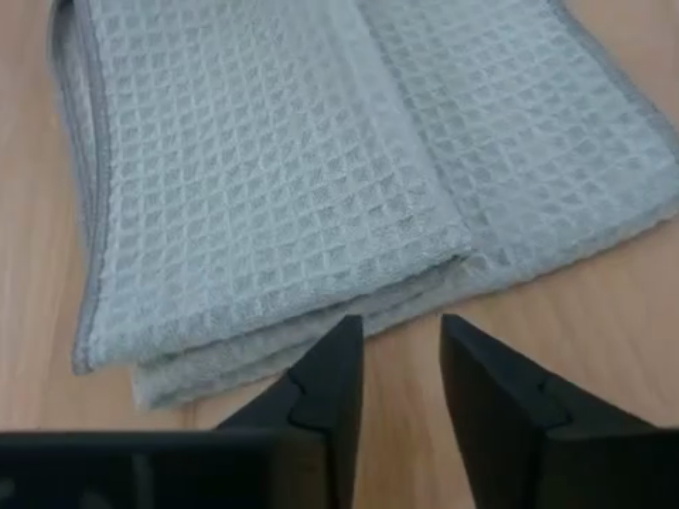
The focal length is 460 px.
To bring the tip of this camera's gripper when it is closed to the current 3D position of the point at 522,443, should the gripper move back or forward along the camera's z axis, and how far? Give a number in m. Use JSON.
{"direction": "back", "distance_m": 0.046}

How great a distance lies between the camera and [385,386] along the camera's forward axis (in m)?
0.133

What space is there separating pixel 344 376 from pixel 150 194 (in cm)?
11.8

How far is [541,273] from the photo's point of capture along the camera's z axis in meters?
0.137

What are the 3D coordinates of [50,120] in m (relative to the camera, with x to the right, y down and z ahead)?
(-0.121, -0.056, 0.196)

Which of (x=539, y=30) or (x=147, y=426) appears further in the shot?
(x=539, y=30)

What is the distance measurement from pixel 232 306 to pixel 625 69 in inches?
6.33

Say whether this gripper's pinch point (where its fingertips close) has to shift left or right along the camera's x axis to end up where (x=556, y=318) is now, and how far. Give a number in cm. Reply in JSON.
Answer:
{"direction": "right", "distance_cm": 4.9}

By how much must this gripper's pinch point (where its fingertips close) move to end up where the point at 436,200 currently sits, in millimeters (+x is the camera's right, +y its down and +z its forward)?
(14, -36, 28)

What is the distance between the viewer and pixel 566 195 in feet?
0.467

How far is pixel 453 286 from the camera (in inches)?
5.38

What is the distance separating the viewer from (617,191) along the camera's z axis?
140 millimetres

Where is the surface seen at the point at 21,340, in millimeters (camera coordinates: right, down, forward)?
(-107, 29, 159)

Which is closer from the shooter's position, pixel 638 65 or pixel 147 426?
pixel 147 426

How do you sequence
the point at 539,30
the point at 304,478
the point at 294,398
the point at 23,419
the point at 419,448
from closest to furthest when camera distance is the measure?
the point at 304,478
the point at 294,398
the point at 419,448
the point at 23,419
the point at 539,30

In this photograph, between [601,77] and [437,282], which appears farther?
[601,77]

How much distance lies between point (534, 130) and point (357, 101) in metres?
0.062

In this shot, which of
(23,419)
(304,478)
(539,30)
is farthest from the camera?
(539,30)

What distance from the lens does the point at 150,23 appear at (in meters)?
0.195

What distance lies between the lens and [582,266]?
0.450 feet

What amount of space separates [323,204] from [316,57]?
0.221 feet

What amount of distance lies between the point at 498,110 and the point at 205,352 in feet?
0.415

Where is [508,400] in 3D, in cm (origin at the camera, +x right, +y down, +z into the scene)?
(2.5, 2.2, 6.7)

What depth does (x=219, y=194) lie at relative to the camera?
0.519ft

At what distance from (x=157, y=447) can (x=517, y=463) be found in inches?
2.03

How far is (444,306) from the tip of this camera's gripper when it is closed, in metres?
0.035

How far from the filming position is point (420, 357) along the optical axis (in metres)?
0.135
